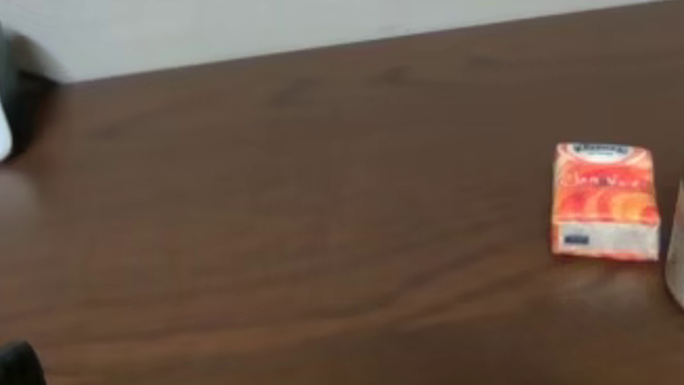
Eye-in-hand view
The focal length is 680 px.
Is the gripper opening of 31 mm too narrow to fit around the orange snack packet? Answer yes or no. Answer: yes
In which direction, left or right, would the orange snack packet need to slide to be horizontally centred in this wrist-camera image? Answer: left
